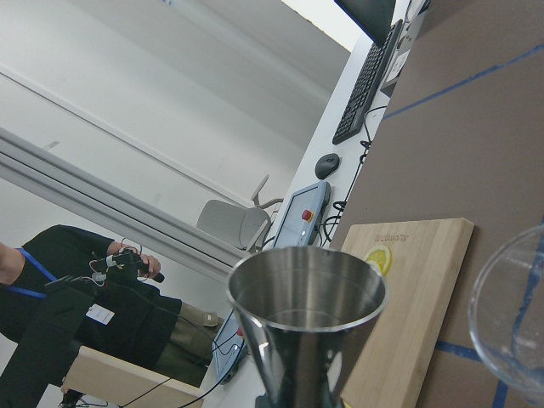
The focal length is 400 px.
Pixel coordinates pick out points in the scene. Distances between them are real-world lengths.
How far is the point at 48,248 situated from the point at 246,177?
1.342 meters

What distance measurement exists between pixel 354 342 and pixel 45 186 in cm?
54.2

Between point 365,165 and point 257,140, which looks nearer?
point 365,165

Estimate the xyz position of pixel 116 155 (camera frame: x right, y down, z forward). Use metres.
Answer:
(-0.961, -0.309, 2.431)

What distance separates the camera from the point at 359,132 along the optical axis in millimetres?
1144

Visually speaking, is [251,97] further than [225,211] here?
Yes

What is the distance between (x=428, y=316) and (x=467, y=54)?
1.462 ft

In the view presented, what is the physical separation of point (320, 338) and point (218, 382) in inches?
41.98

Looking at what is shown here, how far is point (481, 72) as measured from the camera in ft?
1.895

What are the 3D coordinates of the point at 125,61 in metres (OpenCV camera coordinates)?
(-0.926, -0.912, 2.490)

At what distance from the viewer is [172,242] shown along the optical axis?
2.004 ft

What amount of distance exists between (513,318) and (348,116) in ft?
3.687

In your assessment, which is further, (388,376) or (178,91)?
(178,91)

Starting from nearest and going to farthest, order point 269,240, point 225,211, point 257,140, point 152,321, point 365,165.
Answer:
point 365,165, point 269,240, point 152,321, point 225,211, point 257,140

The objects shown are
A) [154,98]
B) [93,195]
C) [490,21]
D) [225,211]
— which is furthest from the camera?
[154,98]

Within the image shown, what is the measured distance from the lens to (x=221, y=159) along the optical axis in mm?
2656

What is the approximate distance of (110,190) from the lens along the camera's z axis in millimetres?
585

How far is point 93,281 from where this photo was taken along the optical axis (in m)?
1.159

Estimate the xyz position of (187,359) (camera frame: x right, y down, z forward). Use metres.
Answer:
(-0.338, 0.610, 1.576)

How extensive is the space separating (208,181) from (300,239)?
5.363ft

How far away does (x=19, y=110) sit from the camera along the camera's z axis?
2278mm

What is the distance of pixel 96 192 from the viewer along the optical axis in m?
0.579

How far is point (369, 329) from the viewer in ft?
0.524
